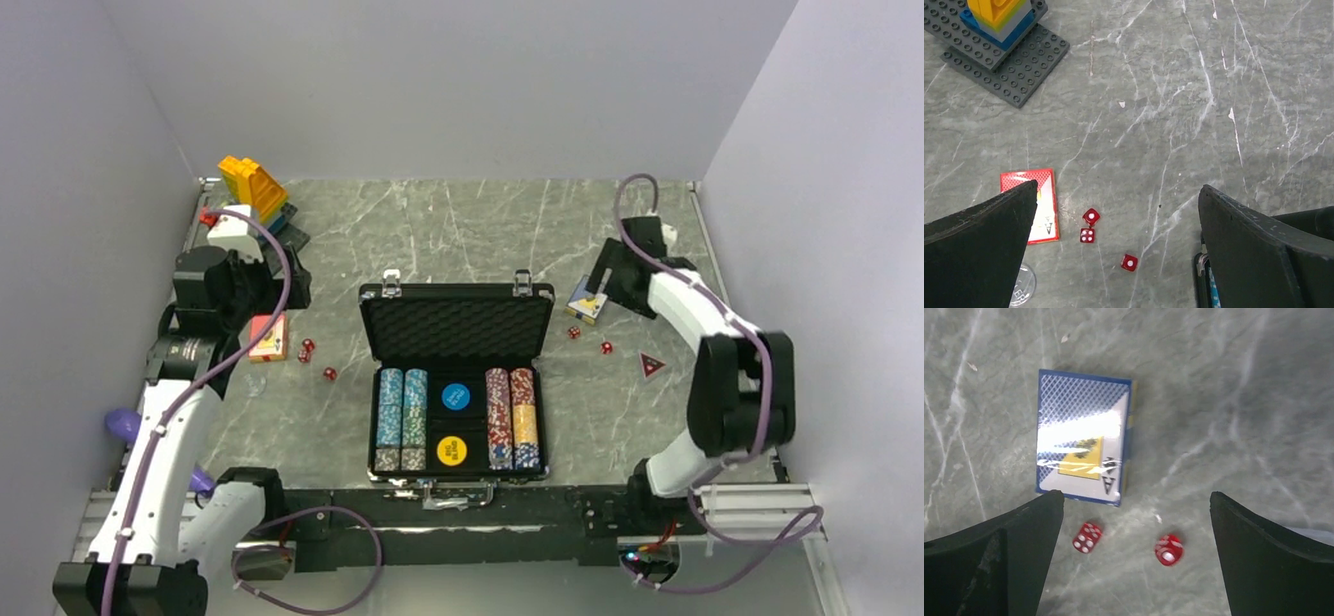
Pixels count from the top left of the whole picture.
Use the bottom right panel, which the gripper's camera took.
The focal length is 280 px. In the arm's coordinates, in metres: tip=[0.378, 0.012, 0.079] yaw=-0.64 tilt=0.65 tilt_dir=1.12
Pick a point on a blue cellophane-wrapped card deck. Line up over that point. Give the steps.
Blue cellophane-wrapped card deck: pixel (1083, 436)
Where the gripper would land: (1150, 464)
Gap right in the image ≈ -0.044 m
Gap up in the image ≈ 0.024 m
Image right, in the arm's axes = (cos(yaw), sin(yaw)) = (cos(-0.64), sin(-0.64)) = (0.802, -0.597)
Image up, in the arm's axes = (-sin(yaw), cos(yaw)) = (0.597, 0.802)
Move = gap right · image right + gap up · image up = -0.044 · (0.802, -0.597) + 0.024 · (0.597, 0.802) = (-0.021, 0.046) m
New position = tip + move = (0.378, 0.012) + (-0.021, 0.046) = (0.357, 0.058) m
Distance to move = √((-0.021)² + 0.046²) = 0.051 m
Lined up before the move (within 0.02 m)? 0.051 ≥ 0.02, so no
